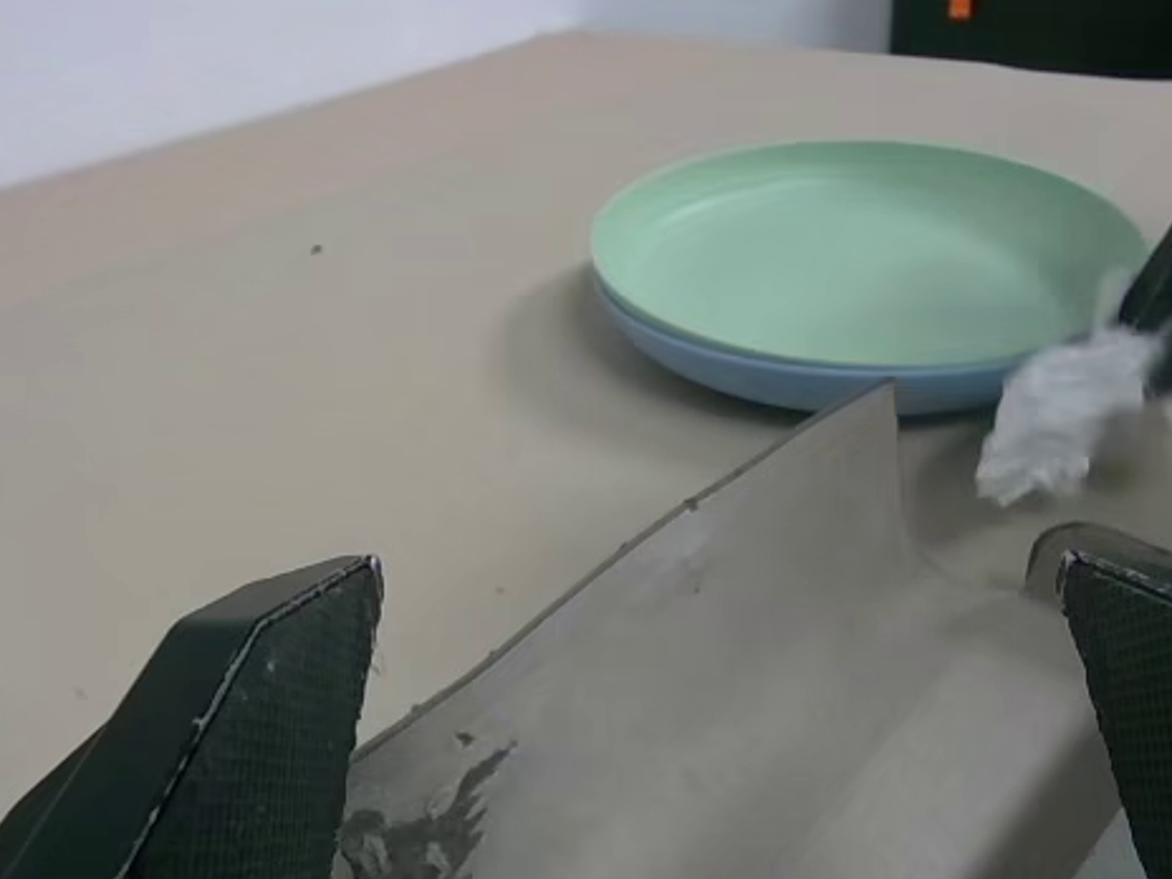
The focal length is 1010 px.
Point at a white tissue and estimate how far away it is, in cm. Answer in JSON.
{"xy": [1069, 390], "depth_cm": 23.8}
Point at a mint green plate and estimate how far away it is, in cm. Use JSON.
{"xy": [895, 258], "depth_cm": 38.6}
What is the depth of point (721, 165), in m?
0.414
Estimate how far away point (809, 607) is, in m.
0.223
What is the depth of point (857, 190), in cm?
41.8
